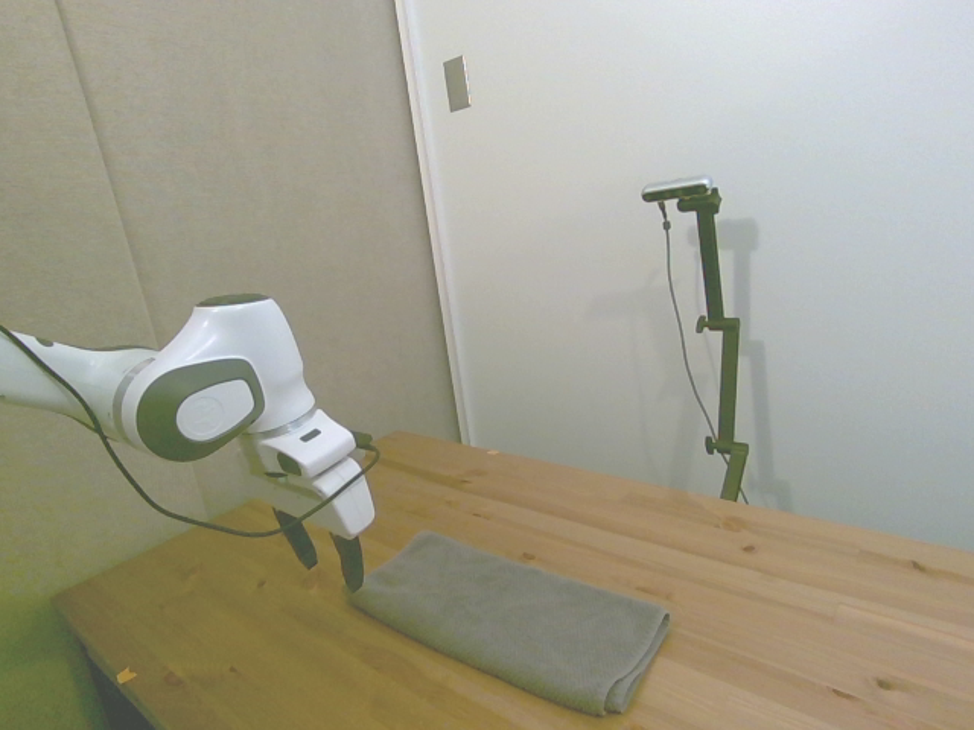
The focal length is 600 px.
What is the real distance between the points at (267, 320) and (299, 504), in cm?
20.9
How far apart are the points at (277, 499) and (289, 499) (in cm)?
2.9
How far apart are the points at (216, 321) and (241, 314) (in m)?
0.02
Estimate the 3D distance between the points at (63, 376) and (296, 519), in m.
0.29
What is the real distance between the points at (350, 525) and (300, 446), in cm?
9.5
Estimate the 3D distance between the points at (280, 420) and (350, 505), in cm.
11.1
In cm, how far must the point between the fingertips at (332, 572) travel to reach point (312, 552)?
4.2
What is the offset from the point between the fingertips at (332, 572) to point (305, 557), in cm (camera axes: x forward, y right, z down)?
1.5, -3.7, -1.3
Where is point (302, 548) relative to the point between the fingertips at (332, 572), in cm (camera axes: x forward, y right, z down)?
1.1, -4.0, -2.6
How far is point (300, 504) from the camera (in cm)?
65.7
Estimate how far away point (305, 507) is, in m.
0.65
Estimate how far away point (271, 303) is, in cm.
60.4
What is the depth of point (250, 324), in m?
0.57
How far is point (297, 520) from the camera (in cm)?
72.4
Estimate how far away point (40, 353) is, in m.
0.53
